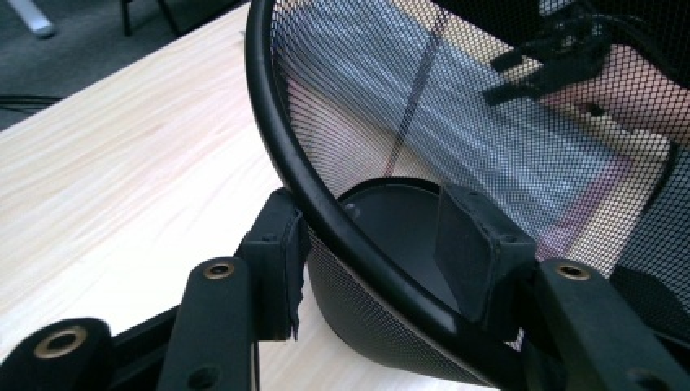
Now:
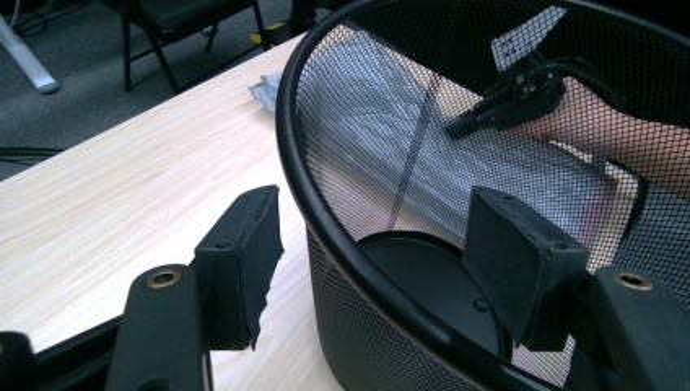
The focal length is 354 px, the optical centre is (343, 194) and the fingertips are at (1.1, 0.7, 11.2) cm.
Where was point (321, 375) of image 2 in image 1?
[325, 336]
